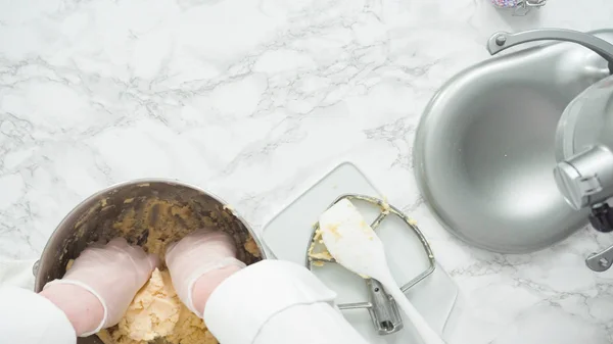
Q: How far back from the lens is the mixing bowl rim at (x=125, y=184), in cm?
A: 96.4 cm.
